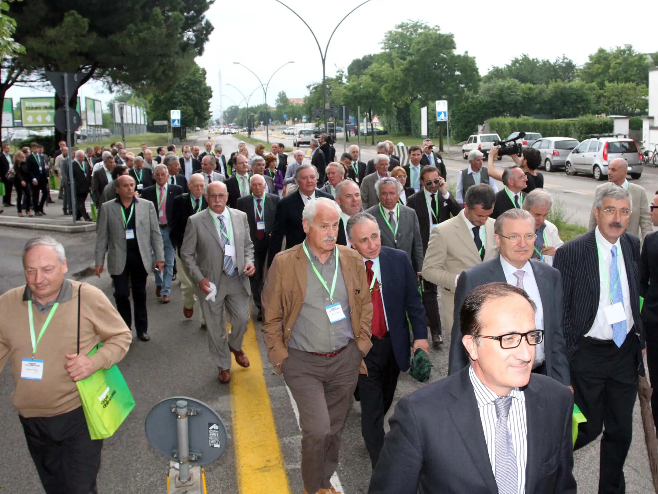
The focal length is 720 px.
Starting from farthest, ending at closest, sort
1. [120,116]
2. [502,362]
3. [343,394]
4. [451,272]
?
[120,116]
[451,272]
[343,394]
[502,362]

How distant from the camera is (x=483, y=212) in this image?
547 centimetres

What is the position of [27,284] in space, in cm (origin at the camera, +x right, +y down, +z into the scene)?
(-162, 20, 389)

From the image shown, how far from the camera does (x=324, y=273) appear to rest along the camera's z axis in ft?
14.8

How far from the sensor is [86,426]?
13.1ft

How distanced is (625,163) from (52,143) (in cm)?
3357

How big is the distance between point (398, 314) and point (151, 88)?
1181 inches

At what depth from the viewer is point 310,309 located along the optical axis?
14.6 feet

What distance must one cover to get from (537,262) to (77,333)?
2607 mm

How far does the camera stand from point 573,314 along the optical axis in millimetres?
4417

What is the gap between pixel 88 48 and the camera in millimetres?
28337

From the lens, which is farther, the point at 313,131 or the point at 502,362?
the point at 313,131

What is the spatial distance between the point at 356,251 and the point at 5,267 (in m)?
10.1

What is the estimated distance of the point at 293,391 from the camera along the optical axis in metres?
4.48

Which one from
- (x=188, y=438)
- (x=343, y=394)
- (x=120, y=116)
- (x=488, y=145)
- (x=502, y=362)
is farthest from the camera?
(x=488, y=145)

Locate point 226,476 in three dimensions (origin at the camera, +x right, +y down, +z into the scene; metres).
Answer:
(-0.73, 1.62, 5.08)

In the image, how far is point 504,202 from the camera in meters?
7.64

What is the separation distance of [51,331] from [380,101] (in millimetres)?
66135

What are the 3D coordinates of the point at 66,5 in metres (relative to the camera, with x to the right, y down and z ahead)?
(-10.26, -9.45, 28.21)

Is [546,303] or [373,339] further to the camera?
[373,339]

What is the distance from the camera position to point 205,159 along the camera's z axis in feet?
41.1

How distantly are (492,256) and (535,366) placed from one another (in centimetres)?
171

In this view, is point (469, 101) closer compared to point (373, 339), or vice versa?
point (373, 339)
